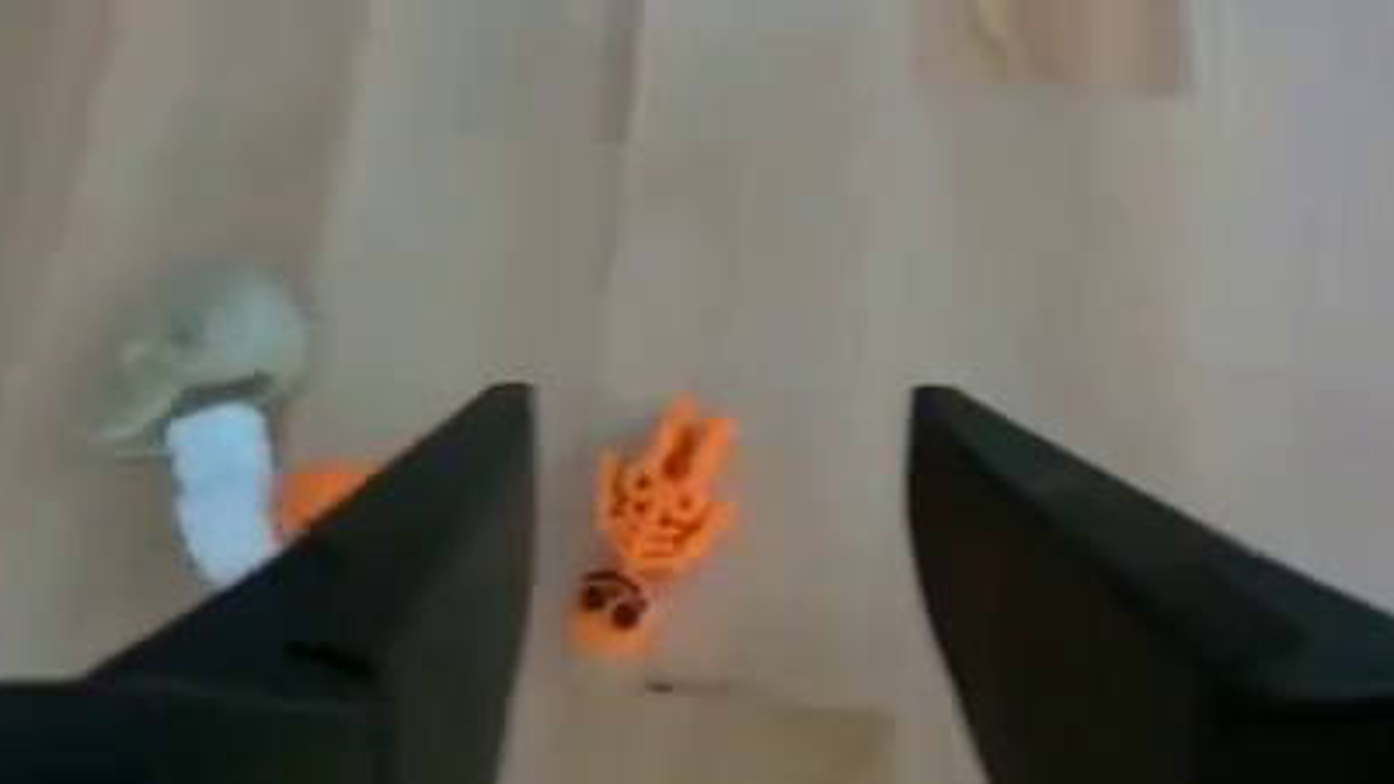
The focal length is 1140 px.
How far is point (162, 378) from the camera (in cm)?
16.1
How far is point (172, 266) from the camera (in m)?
0.18
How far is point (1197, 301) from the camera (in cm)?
16.2
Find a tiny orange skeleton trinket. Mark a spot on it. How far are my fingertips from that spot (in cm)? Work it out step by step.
Where the fingertips would meet: pixel (745, 455), depth ≈ 10.9 cm
Tiny orange skeleton trinket: pixel (663, 510), depth ≈ 15.2 cm
Forward = object depth - fingertip depth = 15.2 - 10.9 = 4.3 cm
Right of the fingertips ≈ -0.7 cm
Down from the fingertips ≈ 1.5 cm
Distance = √(forward² + right² + down²) = √(4.3² + (-0.7)² + 1.5²) = 4.6 cm
